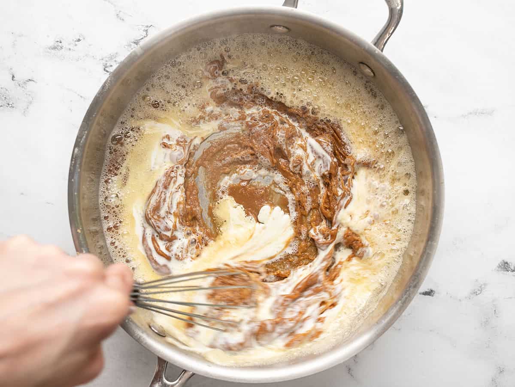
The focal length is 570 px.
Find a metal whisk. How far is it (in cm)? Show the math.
Location: (177, 286)
Edge pixels: (130, 294), (252, 306)
Span in pixels = √((252 - 130)² + (306 - 294)²) = 123 px
True span ≈ 9.3 cm
Depth = focal length · true span / span in pixels = 570 · 9.3 / 123 = 43.1 cm
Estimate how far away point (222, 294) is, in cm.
48.3
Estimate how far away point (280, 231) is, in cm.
50.0
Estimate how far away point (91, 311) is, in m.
0.320
